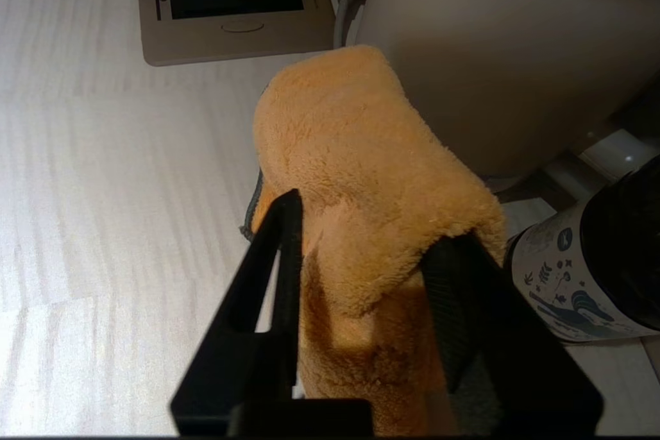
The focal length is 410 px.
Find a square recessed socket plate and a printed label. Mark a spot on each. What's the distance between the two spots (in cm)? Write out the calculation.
Square recessed socket plate: pixel (194, 38), depth ≈ 29.1 cm
Printed label: pixel (555, 283), depth ≈ 17.9 cm
Difference in the image plane ≈ 24.9 cm
Depth difference = 29.1 - 17.9 = 11.2 cm
Total distance = sqrt(difference in the image plane^2 + depth difference^2) = sqrt(24.9^2 + 11.2^2) = 27.3 cm
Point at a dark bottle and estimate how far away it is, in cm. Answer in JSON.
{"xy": [621, 269], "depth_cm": 14.7}
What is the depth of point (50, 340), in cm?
21.4
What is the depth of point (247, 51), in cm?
29.2
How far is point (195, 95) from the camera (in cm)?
27.5
